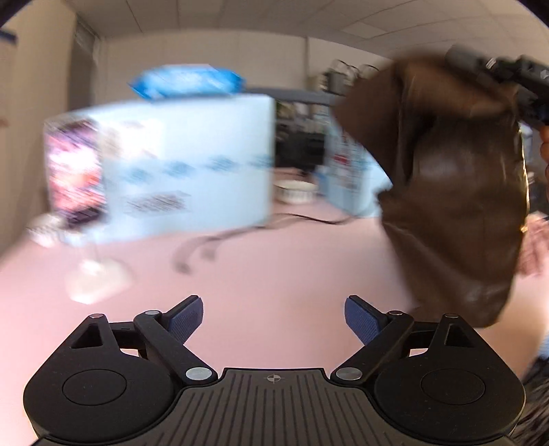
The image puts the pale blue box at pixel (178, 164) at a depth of 45.5 cm.
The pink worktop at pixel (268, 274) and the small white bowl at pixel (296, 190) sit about 33.3 cm from each other.
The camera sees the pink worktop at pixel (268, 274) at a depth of 38.5 cm.
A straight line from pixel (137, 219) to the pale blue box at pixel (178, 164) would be 14.2 cm long.
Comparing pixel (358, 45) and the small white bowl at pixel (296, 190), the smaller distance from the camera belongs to the small white bowl at pixel (296, 190).
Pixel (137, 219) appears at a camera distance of 47.1 cm.
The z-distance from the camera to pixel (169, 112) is 40.7 cm.
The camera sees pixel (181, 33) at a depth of 261.4 cm.
